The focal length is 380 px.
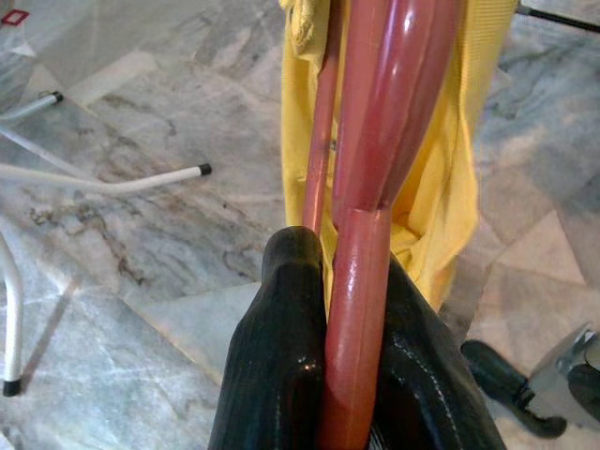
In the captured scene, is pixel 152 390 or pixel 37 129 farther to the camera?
pixel 37 129

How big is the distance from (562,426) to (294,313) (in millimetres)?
772

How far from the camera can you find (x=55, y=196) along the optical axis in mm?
926

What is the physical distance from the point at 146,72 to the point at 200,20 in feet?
0.840

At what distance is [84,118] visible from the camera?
1.031 m

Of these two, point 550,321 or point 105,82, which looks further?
point 105,82

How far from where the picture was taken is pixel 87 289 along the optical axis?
81.4 cm

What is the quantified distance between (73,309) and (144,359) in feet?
0.662

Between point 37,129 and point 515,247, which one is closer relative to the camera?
point 515,247

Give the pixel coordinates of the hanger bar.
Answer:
(361, 282)

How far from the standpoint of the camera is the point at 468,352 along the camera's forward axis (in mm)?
680

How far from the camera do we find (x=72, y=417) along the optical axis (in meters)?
0.702

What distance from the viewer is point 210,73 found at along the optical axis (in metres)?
1.074

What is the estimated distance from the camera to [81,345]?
2.497ft

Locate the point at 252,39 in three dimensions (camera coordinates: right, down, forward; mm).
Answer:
(-153, -550, 1125)

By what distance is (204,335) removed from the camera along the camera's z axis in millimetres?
753

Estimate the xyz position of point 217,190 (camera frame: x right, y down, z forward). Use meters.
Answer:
(-0.206, -0.080, 0.900)

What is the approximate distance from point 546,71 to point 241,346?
1232mm
